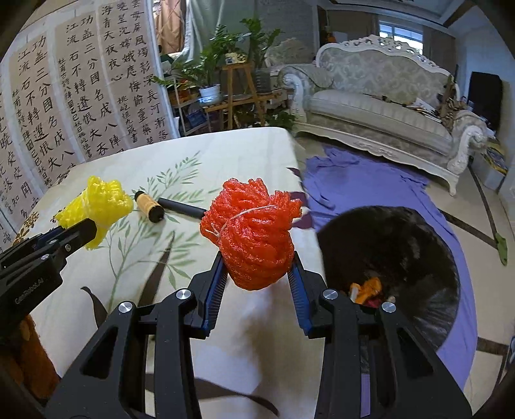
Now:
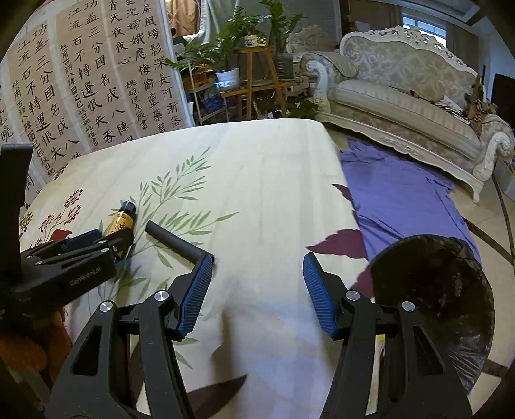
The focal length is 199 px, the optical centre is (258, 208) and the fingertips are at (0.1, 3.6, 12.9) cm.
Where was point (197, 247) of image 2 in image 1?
[197, 207]
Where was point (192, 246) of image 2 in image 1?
[194, 207]
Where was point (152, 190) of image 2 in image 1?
[158, 181]
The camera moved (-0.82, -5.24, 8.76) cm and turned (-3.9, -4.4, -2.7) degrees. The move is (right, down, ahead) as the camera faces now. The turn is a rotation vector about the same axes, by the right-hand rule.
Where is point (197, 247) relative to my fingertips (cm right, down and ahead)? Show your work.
In image 1: (197, 207)
Lens distortion: small
Without the rotation = (197, 207) rotated by (3.9, 4.4, 2.7) degrees = (214, 191)
Disparity in y = 191 − 247 = -56 px
Pixels from centre = 191 − 208 = -17 px
Depth = (focal length × move down − pixels from centre × move ahead) / disparity = (199 × (-5.24) − (-17) × 8.76) / (-56) = (-1042.76 − (-148.92)) / (-56) = -893.84 / (-56) = 16.0 cm
Right of the camera ≈ -5.1 cm
Down from the camera ≈ 3.3 cm
From the fingertips = (right, down, depth) − fingertips = (-5.1, 3.3, 16.0) − (0.1, 3.6, 12.9) = (-5.2, -0.3, 3.1) cm
Is that point where the fingertips would close? no
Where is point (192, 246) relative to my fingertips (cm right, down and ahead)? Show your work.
In image 1: (194, 207)
Lens distortion: small
Without the rotation = (194, 207) rotated by (3.9, 4.4, 2.7) degrees = (211, 191)
Disparity in y = 191 − 246 = -55 px
Pixels from centre = 191 − 208 = -17 px
Depth = (focal length × move down − pixels from centre × move ahead) / disparity = (199 × (-5.24) − (-17) × 8.76) / (-55) = (-1042.76 − (-148.92)) / (-55) = -893.84 / (-55) = 16.3 cm
Right of the camera ≈ -5.6 cm
Down from the camera ≈ 3.2 cm
From the fingertips = (right, down, depth) − fingertips = (-5.6, 3.2, 16.3) − (0.1, 3.6, 12.9) = (-5.7, -0.4, 3.4) cm
Is that point where the fingertips would close? no
